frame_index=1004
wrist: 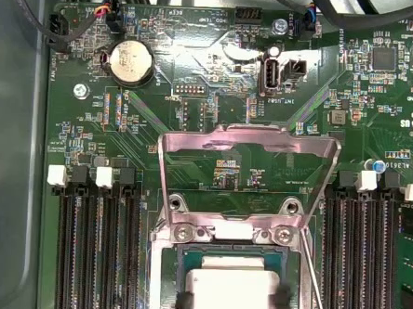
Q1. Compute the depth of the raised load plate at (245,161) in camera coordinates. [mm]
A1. 177

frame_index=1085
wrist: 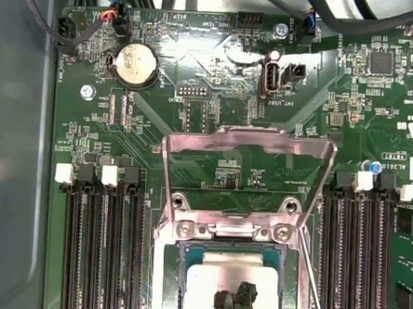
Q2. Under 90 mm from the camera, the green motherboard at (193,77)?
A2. No.

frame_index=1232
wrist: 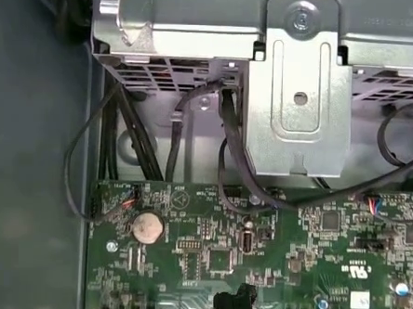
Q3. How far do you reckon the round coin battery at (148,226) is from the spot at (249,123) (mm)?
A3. 112

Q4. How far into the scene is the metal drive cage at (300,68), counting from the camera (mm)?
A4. 169

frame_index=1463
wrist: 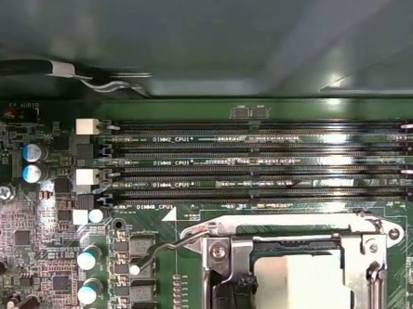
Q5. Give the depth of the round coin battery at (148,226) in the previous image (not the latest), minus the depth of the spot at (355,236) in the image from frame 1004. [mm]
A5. 70

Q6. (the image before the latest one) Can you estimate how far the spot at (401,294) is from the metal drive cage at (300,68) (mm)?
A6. 176

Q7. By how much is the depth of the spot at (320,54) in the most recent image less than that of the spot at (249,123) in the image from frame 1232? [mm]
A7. 62

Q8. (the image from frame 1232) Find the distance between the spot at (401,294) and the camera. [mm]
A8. 243

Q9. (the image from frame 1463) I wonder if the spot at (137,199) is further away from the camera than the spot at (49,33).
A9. Yes.

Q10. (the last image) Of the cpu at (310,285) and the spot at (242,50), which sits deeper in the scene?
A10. cpu at (310,285)

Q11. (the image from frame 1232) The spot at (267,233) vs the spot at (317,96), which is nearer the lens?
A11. spot at (317,96)

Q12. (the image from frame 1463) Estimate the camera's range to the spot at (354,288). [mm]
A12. 164

